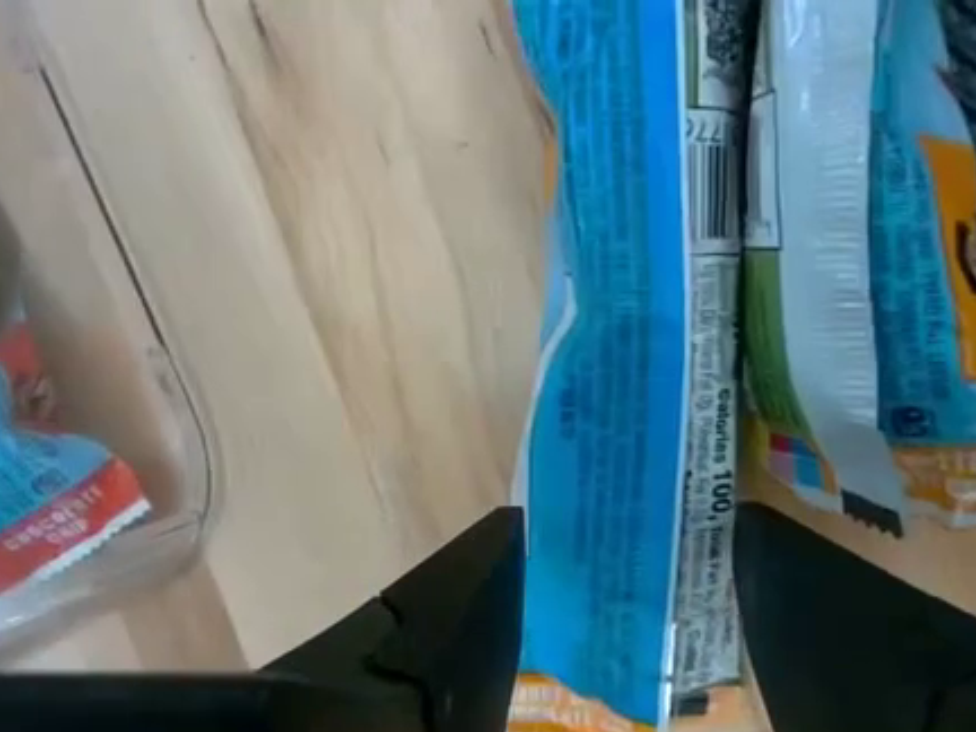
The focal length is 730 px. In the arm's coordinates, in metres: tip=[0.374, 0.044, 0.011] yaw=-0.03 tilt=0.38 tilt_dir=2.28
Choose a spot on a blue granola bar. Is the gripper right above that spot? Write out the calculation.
Blue granola bar: at (617, 340)
Where the gripper would land: (635, 541)
Gap right in the image ~ -0.001 m
Gap up in the image ~ 0.030 m
Image right, in the arm's axes = (cos(yaw), sin(yaw)) = (cos(-0.03), sin(-0.03)) = (1.000, -0.030)
Image up, in the arm's axes = (-sin(yaw), cos(yaw)) = (0.030, 1.000)
Move = gap right * image right + gap up * image up = -0.001 * (1.000, -0.030) + 0.030 * (0.030, 1.000) = (0.000, 0.030) m
Target = tip + move = (0.374, 0.044) + (0.000, 0.030) = (0.374, 0.074) m
Distance to move = sqrt(0.000**2 + 0.030**2) = 0.030 m
Lined up (within 0.02 m)? 0.030 >= 0.02, so no
